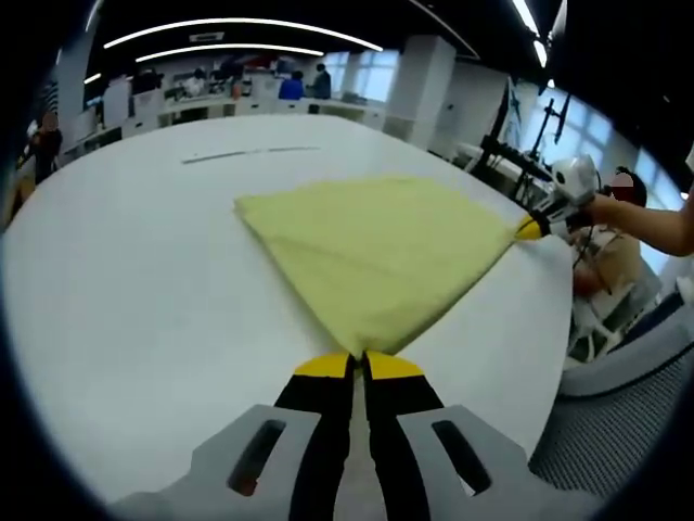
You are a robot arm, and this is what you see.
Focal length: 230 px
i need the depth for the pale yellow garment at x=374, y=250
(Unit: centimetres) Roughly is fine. I'd estimate 21 centimetres.
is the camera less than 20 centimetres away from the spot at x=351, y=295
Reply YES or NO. YES
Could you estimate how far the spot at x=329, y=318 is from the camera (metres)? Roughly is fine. Looks like 0.14 metres.
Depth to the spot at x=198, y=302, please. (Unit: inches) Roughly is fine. The depth is 5 inches.
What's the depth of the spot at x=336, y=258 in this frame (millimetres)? Close to 189 millimetres.
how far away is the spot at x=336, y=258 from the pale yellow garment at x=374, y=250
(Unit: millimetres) I'd say 39 millimetres.
